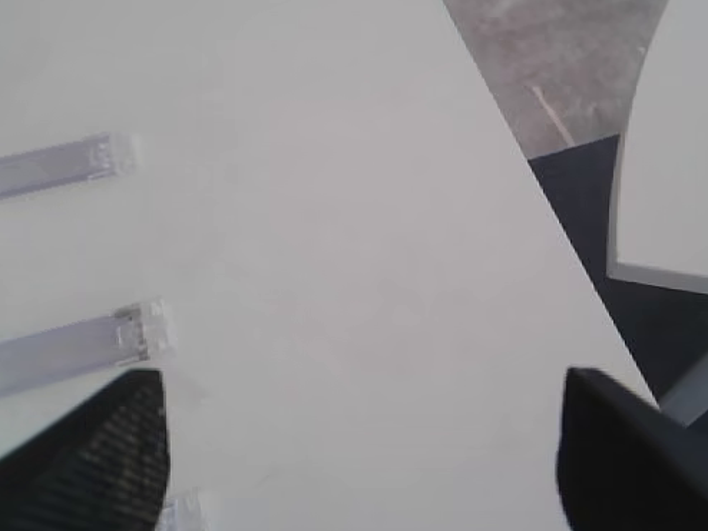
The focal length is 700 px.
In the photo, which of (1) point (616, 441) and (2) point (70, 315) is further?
(2) point (70, 315)

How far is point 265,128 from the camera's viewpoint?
529 mm

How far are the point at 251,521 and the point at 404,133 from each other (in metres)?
0.294

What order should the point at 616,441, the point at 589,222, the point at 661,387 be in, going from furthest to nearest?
the point at 589,222, the point at 661,387, the point at 616,441

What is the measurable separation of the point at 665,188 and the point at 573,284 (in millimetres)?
173

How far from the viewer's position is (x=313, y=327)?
44.7cm

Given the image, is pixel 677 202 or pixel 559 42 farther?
pixel 559 42

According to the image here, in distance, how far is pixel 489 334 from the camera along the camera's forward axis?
0.445 metres

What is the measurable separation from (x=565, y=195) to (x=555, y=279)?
0.959 m

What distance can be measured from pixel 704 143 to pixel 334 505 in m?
0.443

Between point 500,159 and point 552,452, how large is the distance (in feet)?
0.710

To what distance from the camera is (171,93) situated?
545mm

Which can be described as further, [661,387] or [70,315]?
[661,387]

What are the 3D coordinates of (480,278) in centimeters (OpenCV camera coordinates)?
(8.5, 0.9, 46.5)

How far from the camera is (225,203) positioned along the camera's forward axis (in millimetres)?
495

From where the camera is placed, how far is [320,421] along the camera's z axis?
417 millimetres

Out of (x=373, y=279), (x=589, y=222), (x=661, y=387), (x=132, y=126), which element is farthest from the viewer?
(x=589, y=222)

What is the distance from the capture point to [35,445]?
9.1 cm

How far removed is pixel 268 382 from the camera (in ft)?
1.406

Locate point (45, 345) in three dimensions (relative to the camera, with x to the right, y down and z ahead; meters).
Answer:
(-0.191, 0.050, 0.440)

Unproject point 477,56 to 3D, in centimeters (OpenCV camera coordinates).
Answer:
(28.2, -47.6, 159.4)

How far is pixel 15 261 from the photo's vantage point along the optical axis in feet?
1.545

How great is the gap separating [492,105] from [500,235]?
120mm
